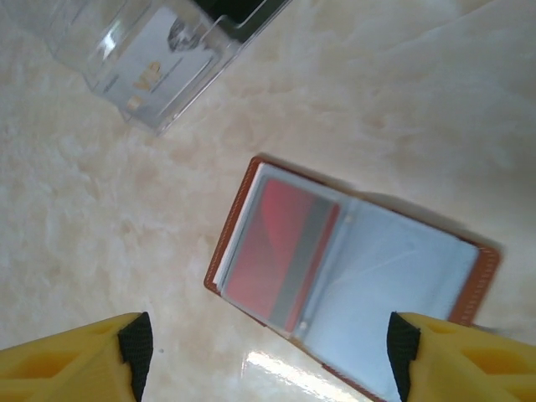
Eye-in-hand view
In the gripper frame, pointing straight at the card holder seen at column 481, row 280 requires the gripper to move down.
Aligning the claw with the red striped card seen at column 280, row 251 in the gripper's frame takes 0.8 centimeters right and 4.7 centimeters down.
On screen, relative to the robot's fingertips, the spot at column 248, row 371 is lower.
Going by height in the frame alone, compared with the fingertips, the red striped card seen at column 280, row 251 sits higher.
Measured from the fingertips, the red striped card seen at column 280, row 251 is 11.8 centimeters away.
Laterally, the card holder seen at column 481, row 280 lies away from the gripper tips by 10.7 centimeters right.
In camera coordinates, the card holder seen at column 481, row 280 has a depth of 16.4 centimeters.
